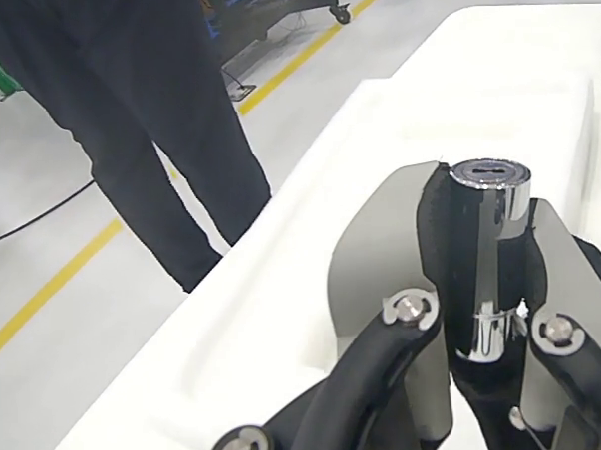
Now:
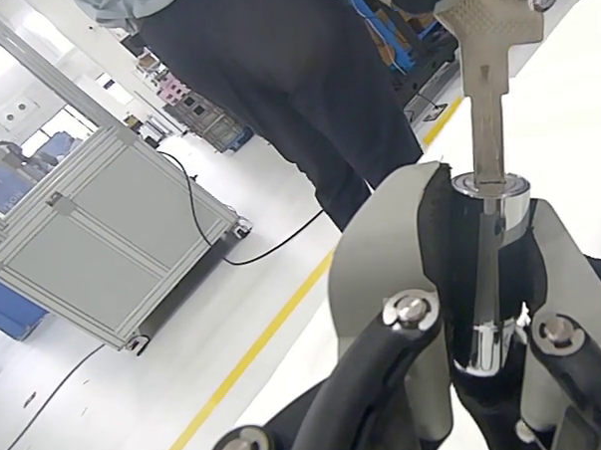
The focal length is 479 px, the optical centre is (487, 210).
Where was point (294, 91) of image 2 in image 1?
[89, 41]
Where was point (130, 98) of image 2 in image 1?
out of view
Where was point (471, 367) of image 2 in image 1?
moved
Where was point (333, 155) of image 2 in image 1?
[128, 127]
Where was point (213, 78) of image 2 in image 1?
out of view
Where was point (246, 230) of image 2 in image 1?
out of view
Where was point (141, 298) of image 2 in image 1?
out of view
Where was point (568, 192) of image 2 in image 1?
hidden
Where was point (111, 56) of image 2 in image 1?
out of view
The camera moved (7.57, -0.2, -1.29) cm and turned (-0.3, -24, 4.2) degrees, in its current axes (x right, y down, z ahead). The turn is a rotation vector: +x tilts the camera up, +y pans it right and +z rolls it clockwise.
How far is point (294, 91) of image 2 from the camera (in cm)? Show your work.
Match in image 1: (89, 41)
Lens distortion: too large to triangulate
Estimated depth ≈ 87.0 cm
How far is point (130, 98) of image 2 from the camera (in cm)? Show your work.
Match in image 1: out of view, so can't triangulate
Estimated depth ≈ 467.5 cm
